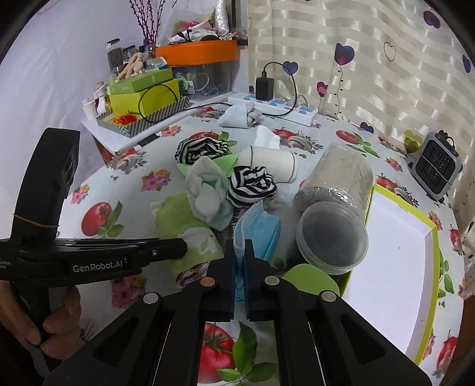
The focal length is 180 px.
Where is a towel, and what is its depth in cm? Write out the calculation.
Position in the image: (207, 184)
Edges: (202, 156), (215, 229)
Apparent size = sqrt((215 - 202)^2 + (229 - 156)^2) = 74 px
True size ≈ 7.8 cm
Depth = focal length * true size / apparent size = 180 * 7.8 / 74 = 19.0 cm
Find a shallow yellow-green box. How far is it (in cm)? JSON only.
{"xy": [159, 97], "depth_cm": 43.5}
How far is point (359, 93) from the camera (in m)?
0.346
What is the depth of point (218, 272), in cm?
8.9
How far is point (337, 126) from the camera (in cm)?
41.6
